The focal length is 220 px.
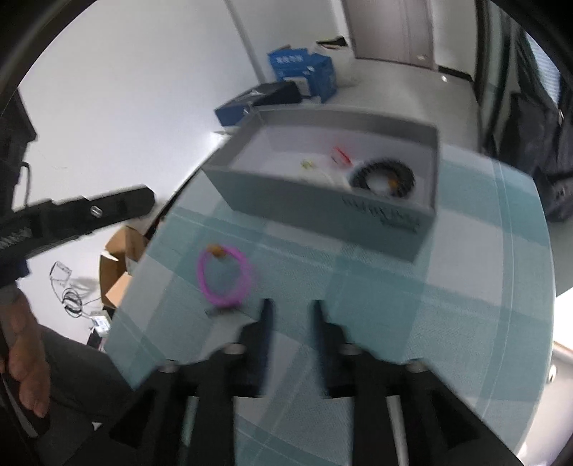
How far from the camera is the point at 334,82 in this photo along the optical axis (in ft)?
3.56

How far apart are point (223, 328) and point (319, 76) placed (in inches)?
52.02

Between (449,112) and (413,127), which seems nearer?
(413,127)

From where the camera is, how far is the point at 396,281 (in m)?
0.15

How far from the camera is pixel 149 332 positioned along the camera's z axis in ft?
0.58

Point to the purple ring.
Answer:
(201, 274)

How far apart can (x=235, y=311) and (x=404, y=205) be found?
0.14m

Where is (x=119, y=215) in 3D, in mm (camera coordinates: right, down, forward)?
(-95, -18, 92)

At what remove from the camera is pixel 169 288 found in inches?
7.76

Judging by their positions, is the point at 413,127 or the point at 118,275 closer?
the point at 413,127

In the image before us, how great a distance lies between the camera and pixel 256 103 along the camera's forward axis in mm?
752

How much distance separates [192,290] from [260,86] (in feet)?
3.79

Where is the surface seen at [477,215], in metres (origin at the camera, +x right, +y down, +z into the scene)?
(0.170, -0.030, 0.149)

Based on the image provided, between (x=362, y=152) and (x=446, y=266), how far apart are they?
0.13m

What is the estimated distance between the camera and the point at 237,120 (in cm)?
84.7

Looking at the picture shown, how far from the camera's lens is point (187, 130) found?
0.81 m

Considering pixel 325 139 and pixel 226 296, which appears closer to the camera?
pixel 226 296

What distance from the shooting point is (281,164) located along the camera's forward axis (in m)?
0.23
